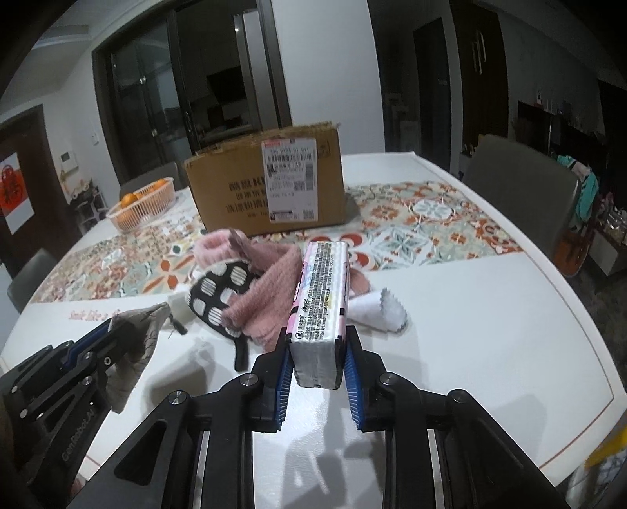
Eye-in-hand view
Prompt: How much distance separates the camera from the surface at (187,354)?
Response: Somewhere near 21.8 cm.

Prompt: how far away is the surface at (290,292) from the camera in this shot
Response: Around 22.1 cm.

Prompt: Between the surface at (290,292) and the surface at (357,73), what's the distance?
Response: I'd say 153.3 cm.

